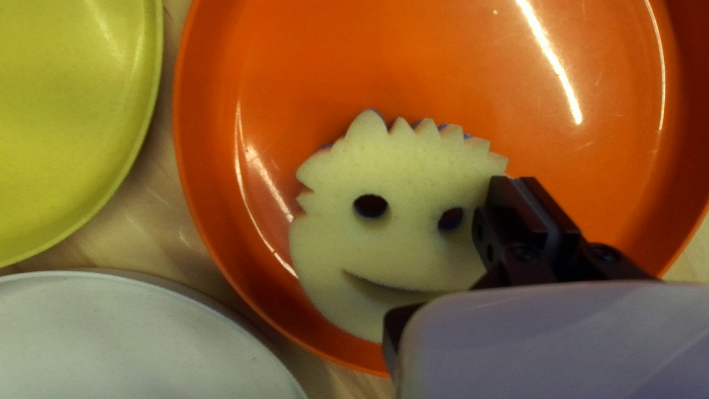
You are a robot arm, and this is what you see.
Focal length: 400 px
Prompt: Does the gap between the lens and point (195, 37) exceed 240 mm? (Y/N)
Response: N

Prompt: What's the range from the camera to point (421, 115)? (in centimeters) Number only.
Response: 19.3

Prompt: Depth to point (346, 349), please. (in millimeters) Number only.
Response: 215

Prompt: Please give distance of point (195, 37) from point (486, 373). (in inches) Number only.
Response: 6.3

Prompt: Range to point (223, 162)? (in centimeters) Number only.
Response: 19.3

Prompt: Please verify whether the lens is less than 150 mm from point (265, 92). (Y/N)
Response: N

